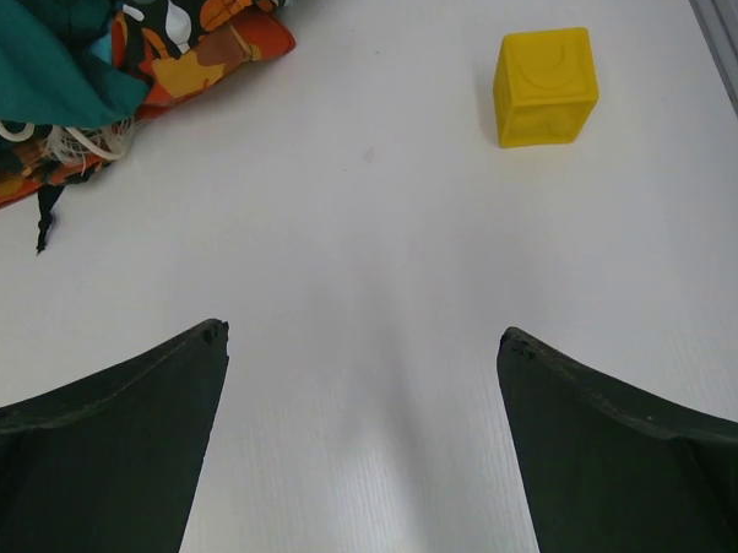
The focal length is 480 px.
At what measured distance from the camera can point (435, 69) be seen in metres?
0.369

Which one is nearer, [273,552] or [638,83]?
[273,552]

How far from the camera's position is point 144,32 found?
0.309 metres

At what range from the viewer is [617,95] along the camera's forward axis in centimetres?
34.7

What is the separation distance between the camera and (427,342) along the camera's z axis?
12.42 inches

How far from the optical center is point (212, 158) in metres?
0.370

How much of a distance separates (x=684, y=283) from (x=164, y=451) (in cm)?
32.2

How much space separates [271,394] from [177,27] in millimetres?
245

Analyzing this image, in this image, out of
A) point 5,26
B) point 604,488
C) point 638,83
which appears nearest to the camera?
point 604,488

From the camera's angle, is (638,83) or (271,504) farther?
(638,83)

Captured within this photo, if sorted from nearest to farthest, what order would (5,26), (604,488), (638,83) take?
(604,488), (5,26), (638,83)

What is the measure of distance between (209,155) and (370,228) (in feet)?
0.466

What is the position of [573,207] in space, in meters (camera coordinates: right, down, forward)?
(0.140, -0.047, 0.329)

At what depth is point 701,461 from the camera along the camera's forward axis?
59 millimetres

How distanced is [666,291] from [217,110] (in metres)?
0.350

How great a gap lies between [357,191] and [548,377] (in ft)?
0.854

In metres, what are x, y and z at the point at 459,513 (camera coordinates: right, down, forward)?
(0.054, 0.142, 0.286)

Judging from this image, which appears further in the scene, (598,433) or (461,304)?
(461,304)

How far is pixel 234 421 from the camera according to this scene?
31.6 centimetres

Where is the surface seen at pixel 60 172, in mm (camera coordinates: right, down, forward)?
(-230, -78, 354)

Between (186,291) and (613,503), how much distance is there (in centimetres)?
31.6

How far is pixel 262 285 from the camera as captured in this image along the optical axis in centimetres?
33.8

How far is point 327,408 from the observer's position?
311 millimetres
